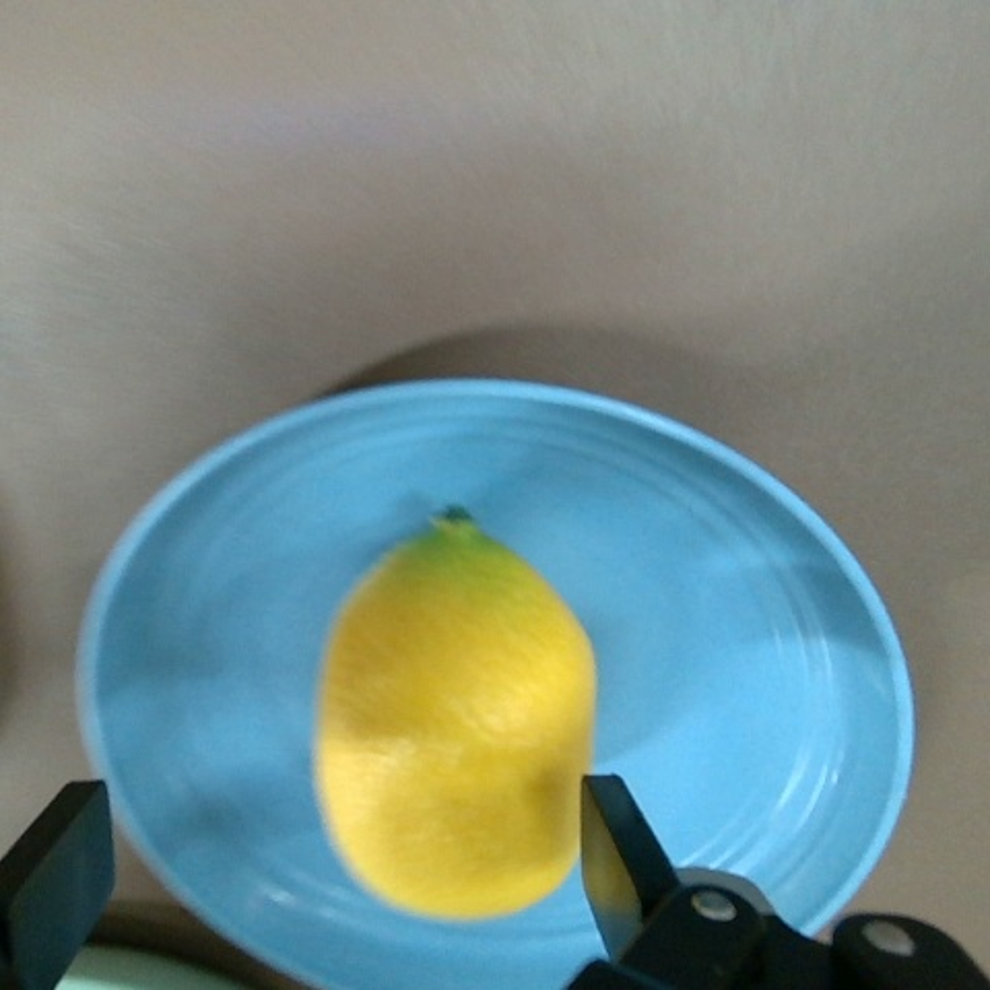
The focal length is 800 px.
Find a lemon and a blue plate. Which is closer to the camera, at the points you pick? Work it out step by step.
Lemon: pixel (458, 712), depth: about 15.9 cm
Blue plate: pixel (727, 617), depth: about 19.6 cm
Comparison: 15.9 < 19.6
Closer: lemon
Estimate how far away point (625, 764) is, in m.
0.220
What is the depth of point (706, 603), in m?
0.196
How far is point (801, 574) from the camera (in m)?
0.188
